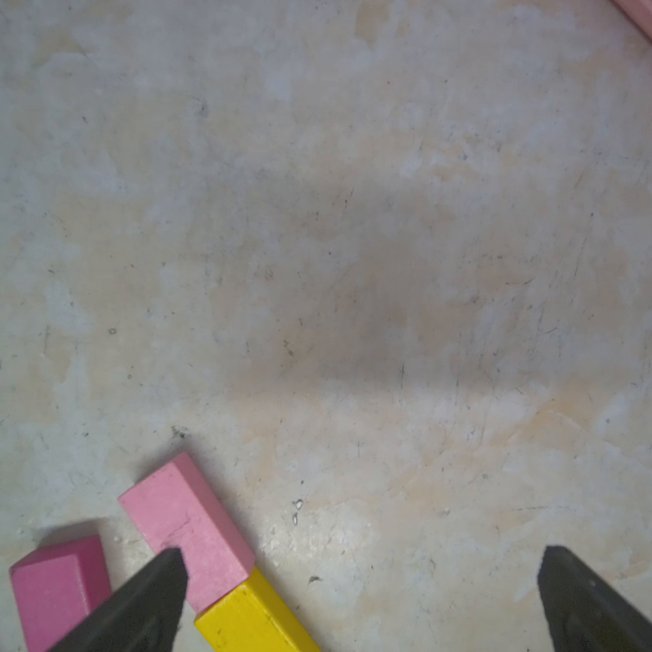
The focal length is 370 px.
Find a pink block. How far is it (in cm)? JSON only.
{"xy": [172, 506], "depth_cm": 15.6}
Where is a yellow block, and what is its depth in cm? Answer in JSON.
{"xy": [251, 623], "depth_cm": 16.1}
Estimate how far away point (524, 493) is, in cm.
18.8
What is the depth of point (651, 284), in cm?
19.2
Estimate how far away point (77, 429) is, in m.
0.16
